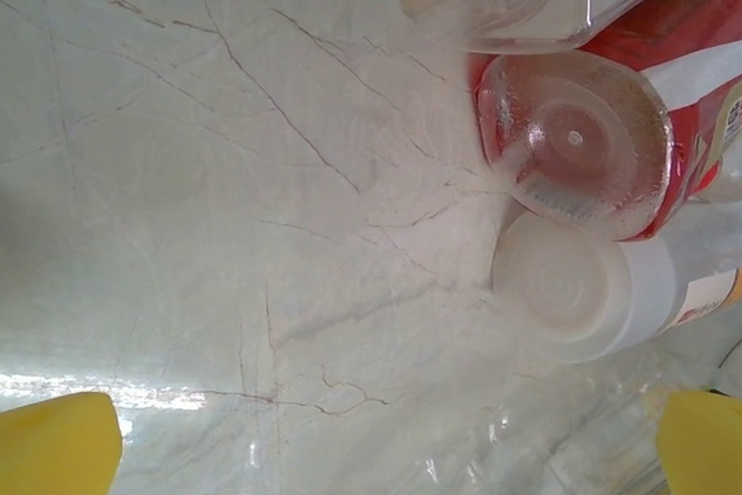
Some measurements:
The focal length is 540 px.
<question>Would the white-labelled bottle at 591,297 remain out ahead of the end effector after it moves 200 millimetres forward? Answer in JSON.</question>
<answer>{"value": false}</answer>
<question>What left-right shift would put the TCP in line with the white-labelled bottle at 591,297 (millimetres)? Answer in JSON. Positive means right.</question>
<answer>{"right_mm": 70}</answer>
